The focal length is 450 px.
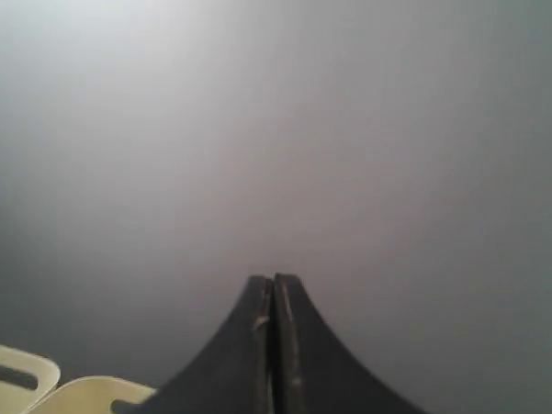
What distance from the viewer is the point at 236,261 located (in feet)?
3.12

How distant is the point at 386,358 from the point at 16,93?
38.39 inches

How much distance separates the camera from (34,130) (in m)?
1.02

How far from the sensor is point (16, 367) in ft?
2.12

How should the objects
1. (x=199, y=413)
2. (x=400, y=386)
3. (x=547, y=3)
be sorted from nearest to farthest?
(x=199, y=413) → (x=547, y=3) → (x=400, y=386)

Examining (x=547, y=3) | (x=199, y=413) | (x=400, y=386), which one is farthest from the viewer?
(x=400, y=386)

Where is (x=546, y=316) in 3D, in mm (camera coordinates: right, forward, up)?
(487, 833, -196)

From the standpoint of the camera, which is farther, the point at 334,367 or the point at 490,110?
the point at 490,110

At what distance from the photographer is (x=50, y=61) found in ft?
3.24

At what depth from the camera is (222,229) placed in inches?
37.52

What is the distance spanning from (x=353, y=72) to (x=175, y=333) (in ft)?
2.17

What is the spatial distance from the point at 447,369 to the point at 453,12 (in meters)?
0.66

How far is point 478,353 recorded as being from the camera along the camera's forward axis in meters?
0.86

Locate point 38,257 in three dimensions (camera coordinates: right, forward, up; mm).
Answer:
(-553, 1069, -117)

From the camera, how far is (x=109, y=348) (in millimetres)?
1043

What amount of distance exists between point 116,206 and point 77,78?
290 millimetres

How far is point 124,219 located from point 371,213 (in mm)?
533

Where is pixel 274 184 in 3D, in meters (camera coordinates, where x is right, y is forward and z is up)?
(-0.004, 0.919, 0.045)

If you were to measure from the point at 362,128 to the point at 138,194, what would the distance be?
498 millimetres

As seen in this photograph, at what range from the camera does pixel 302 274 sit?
922mm

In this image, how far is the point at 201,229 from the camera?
0.96 meters

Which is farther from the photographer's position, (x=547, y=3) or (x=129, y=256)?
(x=129, y=256)

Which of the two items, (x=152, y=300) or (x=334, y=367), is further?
(x=152, y=300)
